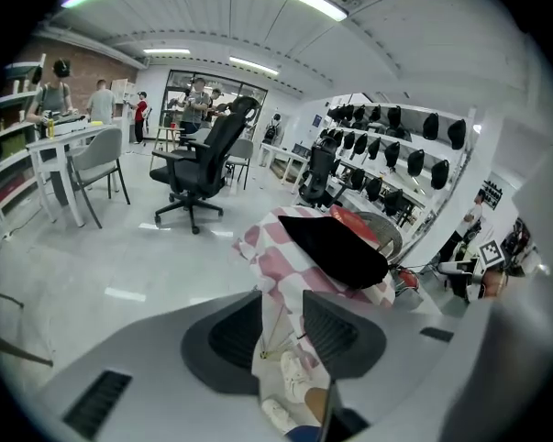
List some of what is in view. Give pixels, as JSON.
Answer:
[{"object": "thin cord", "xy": [276, 320]}]

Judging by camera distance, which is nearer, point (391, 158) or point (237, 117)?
point (237, 117)

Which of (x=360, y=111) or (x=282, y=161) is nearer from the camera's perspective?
(x=360, y=111)

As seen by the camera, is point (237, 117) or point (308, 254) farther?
point (237, 117)

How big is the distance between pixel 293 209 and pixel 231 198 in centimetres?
151.8

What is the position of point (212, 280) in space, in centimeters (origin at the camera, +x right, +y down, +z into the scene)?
(-44.9, 41.0, 87.1)

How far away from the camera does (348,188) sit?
1656 millimetres

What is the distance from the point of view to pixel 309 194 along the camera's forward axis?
5.590 ft

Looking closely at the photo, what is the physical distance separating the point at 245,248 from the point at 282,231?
0.13 metres

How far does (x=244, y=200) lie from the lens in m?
1.95

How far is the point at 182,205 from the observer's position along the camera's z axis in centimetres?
119.1

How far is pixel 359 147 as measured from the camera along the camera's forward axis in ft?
4.63

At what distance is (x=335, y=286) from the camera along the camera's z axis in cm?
28.6

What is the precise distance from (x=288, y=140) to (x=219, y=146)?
4.49 metres

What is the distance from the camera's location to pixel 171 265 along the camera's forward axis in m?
0.83

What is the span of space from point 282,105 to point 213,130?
3887 mm

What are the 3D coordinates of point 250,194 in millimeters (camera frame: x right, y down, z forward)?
(-411, -420, 2178)

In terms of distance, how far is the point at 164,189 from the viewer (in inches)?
59.64
